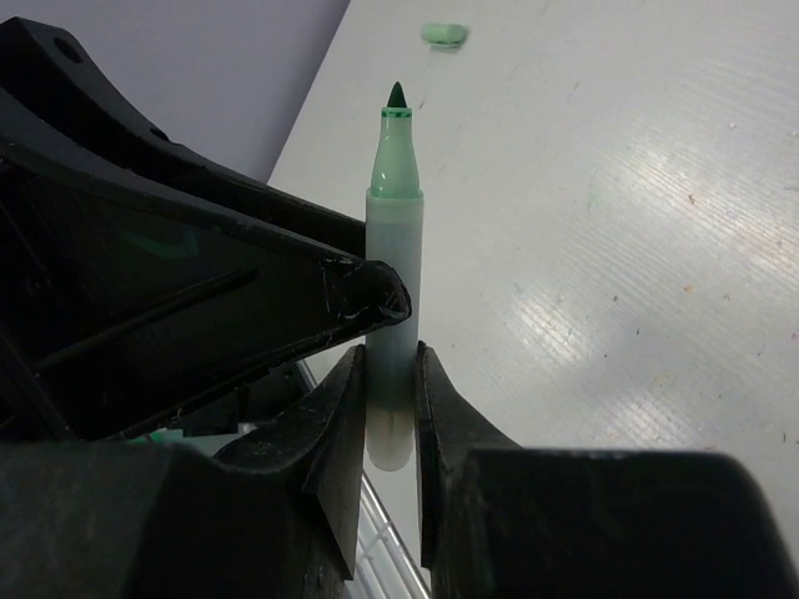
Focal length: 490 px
[request] What's the left-right separation from the fingertips to the green pen? Give it in centimeters. Answer in a sentence.
[reply] The lateral move that lines the hand up with the green pen is 0.2 cm to the right.
[request] Please estimate how far the green pen lies ahead of the gripper tips along its pointing axis. Give it in centimeters. Answer in a sentence.
[reply] Counting only the direction the gripper points, the green pen is ahead of the jaw tips by 0.9 cm.
